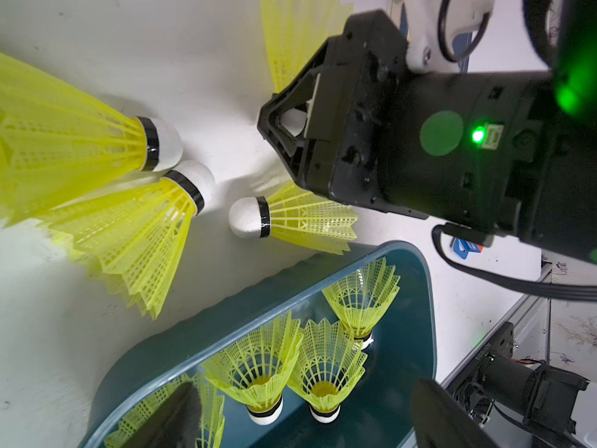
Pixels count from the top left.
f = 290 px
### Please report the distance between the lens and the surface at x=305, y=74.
14.0cm.

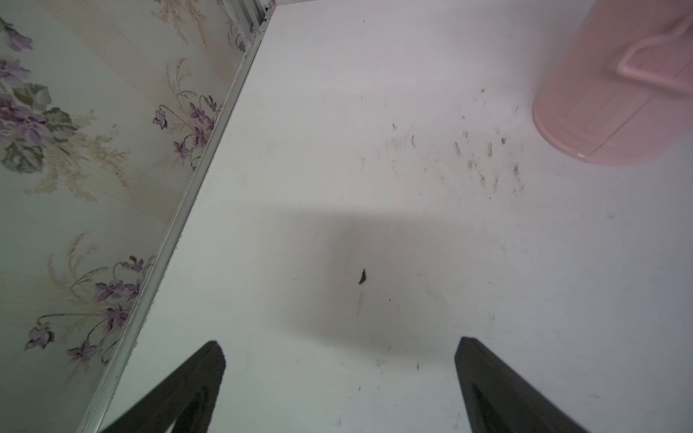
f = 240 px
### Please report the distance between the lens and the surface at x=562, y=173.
18.4cm.

